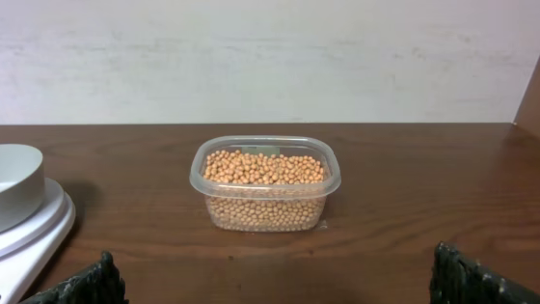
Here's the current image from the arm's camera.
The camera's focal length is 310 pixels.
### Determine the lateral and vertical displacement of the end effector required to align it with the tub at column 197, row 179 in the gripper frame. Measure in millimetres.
left by 74 mm and down by 66 mm

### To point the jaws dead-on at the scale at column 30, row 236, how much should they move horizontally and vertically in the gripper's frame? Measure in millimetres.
left by 222 mm and down by 102 mm

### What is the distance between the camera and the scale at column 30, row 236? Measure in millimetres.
287 mm

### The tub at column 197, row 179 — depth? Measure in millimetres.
317 mm

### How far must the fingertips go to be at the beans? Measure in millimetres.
283 mm

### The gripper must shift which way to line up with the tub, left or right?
left

